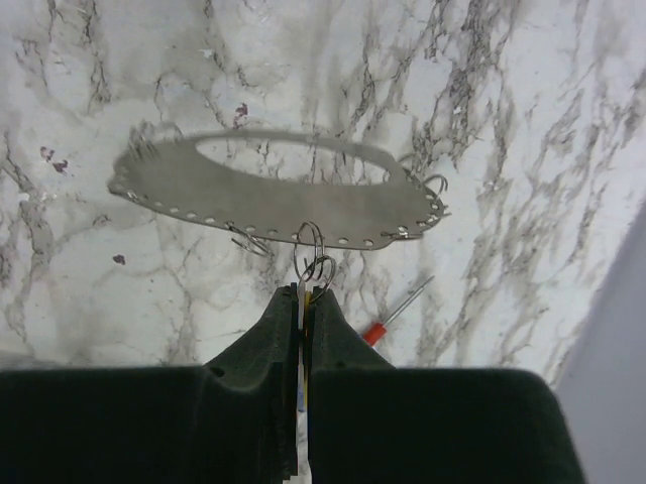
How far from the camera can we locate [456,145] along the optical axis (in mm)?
377

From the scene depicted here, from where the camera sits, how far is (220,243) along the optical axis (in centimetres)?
33.3

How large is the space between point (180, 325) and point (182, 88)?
0.640 ft

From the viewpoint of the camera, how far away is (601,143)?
0.437 meters

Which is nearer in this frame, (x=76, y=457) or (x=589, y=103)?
(x=76, y=457)

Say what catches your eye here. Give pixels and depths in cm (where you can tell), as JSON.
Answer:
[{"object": "keys", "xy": [302, 315], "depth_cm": 11.1}, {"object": "keyring", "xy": [283, 207]}, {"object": "red-handled screwdriver", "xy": [379, 331], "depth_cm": 39.8}]

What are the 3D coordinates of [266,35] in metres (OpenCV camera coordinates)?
(-0.044, -0.157, 0.295)

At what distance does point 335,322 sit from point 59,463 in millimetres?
76

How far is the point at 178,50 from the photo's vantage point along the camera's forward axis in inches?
10.99

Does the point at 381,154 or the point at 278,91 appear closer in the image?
the point at 278,91

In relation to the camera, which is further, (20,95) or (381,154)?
(381,154)

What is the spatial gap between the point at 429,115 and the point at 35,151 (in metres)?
0.312

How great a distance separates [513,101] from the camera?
38.2cm

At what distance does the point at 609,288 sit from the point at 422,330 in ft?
0.930

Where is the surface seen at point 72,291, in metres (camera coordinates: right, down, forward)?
(-0.199, 0.037, 0.308)

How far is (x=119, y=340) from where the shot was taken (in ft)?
1.089

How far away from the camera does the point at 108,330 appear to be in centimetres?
32.6

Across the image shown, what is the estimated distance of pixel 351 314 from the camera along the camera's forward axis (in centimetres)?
39.9
